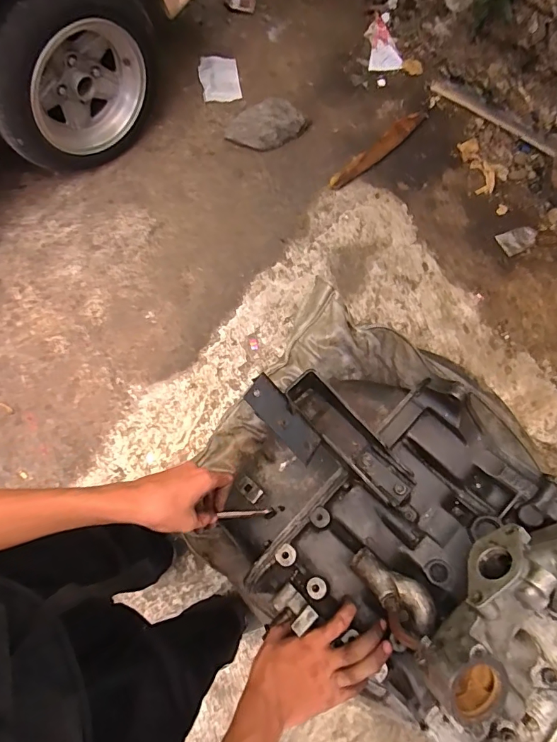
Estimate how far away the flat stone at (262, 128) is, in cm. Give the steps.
Edge pixels: (231, 142), (294, 106)
Actual size ≈ 24.0 cm
Apparent size = √((294 - 231)² + (142 - 106)²) = 73 px
Focal length ≈ 440 px
Distance from the camera = focal length · actual size / apparent size = 440 · 24.0 / 73 = 144.7 cm
